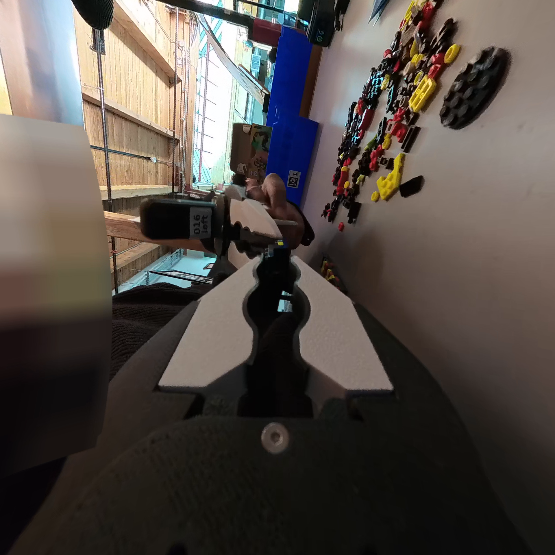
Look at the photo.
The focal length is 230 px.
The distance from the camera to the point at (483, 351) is 9.1 centimetres.
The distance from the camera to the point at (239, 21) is 131.1 centimetres.
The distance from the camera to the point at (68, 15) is 183.7 centimetres.
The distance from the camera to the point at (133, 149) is 434.5 centimetres.
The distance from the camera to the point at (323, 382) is 6.8 centimetres.
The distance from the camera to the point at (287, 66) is 73.4 centimetres.
